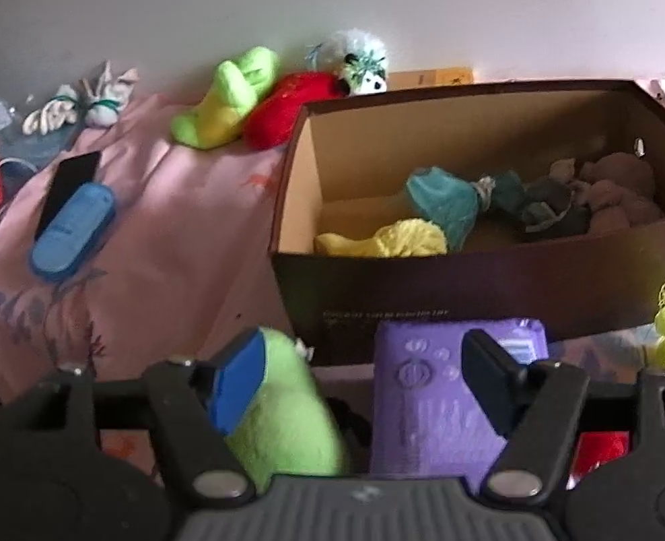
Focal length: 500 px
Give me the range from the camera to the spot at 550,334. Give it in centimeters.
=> The camera is 32.3 cm from the spot at 550,334.
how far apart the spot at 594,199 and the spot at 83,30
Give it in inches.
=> Estimated: 33.1 in.
